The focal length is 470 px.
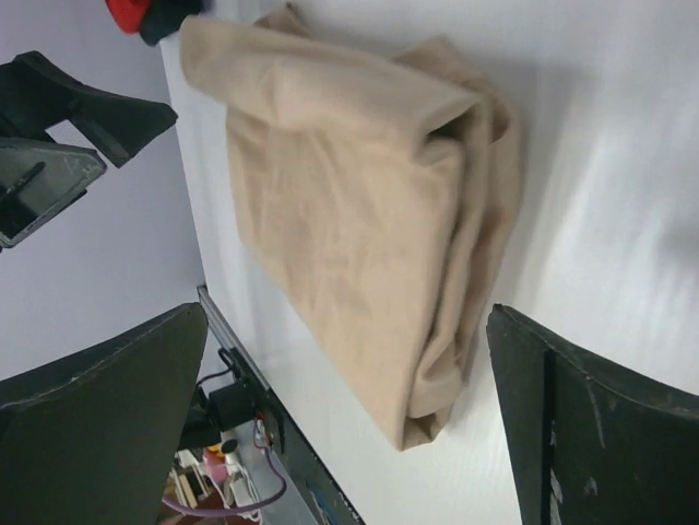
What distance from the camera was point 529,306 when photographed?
0.204 m

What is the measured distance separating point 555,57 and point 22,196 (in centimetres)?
29.8

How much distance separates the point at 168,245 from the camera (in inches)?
34.47

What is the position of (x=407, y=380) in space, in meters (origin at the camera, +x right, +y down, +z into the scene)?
(0.030, 0.061, 0.243)

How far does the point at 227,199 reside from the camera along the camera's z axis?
57.8cm

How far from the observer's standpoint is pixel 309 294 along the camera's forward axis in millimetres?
327

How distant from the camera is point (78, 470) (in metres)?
0.086

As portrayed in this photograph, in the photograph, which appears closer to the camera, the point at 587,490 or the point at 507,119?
the point at 587,490

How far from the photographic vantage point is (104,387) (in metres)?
0.094

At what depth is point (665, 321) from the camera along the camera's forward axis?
154 mm

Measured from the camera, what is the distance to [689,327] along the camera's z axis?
5.81 inches

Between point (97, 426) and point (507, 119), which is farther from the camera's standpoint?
point (507, 119)

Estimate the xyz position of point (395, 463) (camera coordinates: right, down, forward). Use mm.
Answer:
(36, 156, 363)

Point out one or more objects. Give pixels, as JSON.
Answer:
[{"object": "beige t-shirt", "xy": [359, 186]}]

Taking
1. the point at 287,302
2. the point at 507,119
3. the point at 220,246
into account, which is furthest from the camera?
the point at 220,246

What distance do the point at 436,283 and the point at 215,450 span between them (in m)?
1.025

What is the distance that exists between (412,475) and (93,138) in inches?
13.90

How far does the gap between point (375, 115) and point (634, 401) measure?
5.18 inches
